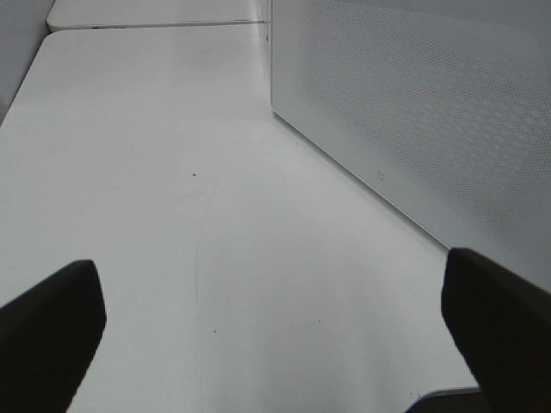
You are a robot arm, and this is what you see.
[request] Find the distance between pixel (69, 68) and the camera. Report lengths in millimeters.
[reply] 616 millimeters.
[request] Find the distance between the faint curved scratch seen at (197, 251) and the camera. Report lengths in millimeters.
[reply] 415 millimeters.
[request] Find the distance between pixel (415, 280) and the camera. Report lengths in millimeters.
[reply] 391 millimeters.
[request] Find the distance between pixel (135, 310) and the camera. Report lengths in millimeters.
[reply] 377 millimeters.
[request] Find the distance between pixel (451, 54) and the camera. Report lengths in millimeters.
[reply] 304 millimeters.
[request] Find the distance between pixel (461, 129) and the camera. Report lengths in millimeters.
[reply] 328 millimeters.
